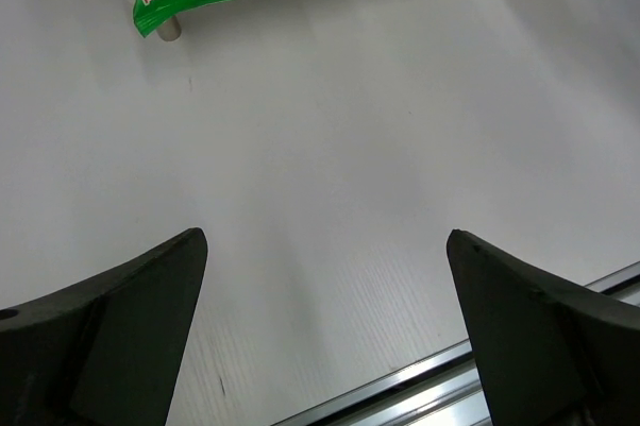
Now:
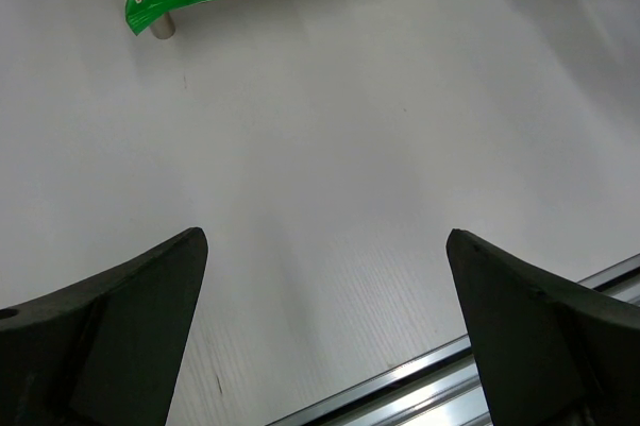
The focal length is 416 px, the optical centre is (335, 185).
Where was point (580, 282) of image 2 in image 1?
[588, 285]
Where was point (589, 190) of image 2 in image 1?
[594, 194]
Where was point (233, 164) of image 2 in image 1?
[238, 165]
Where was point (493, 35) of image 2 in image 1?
[499, 39]
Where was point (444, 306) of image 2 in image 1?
[448, 309]
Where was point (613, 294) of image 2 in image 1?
[620, 298]
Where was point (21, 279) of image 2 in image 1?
[28, 278]
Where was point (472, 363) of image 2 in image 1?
[474, 364]
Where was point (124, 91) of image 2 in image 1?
[131, 93]
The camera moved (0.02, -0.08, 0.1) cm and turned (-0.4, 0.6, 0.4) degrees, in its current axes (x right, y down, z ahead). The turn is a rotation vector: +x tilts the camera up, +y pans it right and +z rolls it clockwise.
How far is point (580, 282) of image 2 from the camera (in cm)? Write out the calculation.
Match in image 1: (588, 285)
Lens distortion: small
Without the rotation = (588, 285) rotated by (0.4, -0.6, -0.4) degrees = (582, 280)
Shift in x = 582 - 580 = 2 px, too small to triangulate
Depth by eye: about 38.4 cm
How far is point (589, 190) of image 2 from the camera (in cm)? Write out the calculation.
Match in image 1: (594, 194)
Lens distortion: small
Without the rotation = (594, 194) rotated by (0.4, -0.6, -0.4) degrees = (588, 189)
Shift in x = 588 - 589 = -1 px, too small to triangulate
Depth by eye: about 40.9 cm
